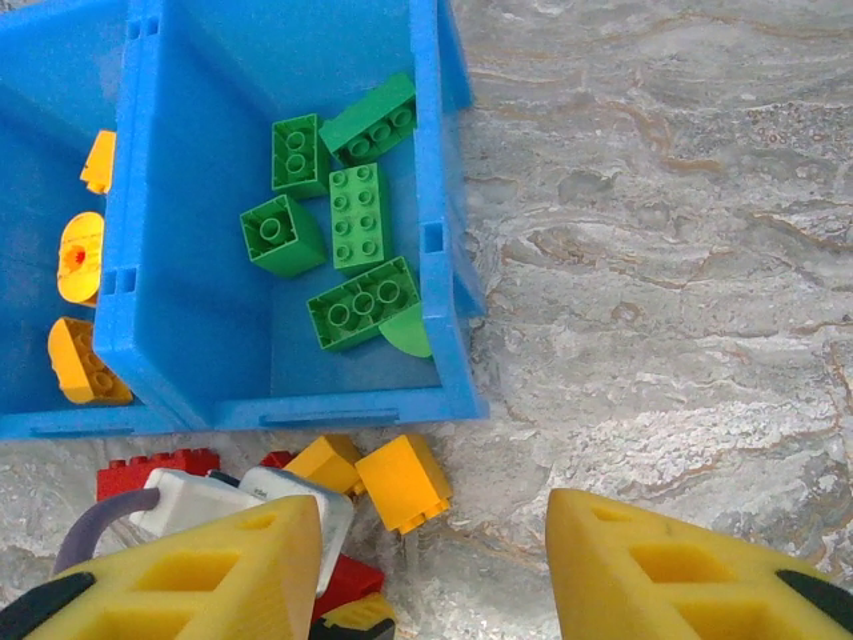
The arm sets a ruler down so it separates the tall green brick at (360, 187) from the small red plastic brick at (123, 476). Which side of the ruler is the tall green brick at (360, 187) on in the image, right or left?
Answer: right
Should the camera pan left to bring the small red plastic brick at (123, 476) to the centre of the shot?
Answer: yes
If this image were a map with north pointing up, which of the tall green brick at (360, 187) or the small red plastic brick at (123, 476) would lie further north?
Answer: the tall green brick
